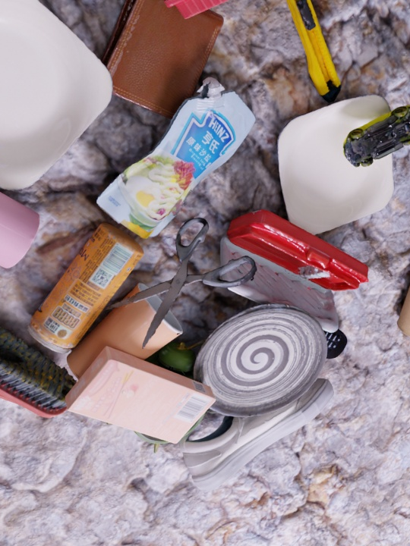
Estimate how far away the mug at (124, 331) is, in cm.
82.3
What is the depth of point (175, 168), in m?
0.749
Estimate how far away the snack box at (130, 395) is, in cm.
81.9
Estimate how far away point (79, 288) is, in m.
0.748
